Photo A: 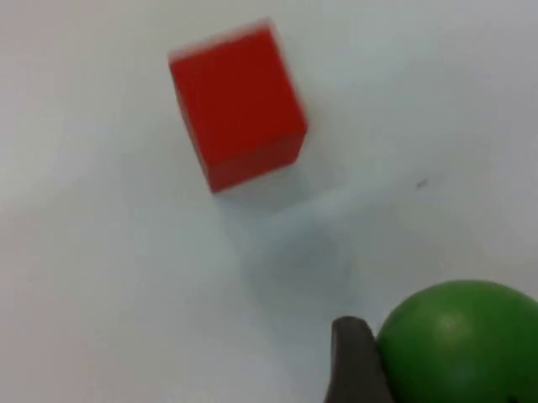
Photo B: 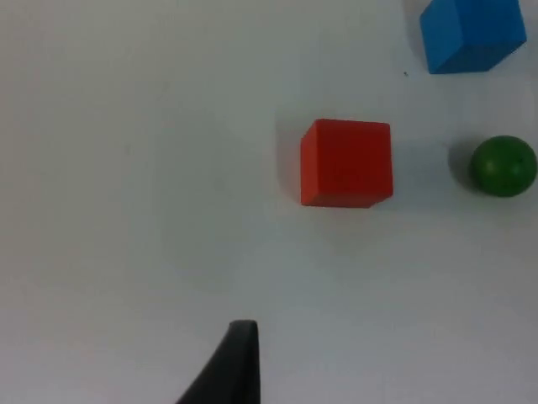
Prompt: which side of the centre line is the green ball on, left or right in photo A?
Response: right

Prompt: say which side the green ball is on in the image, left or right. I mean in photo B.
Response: right

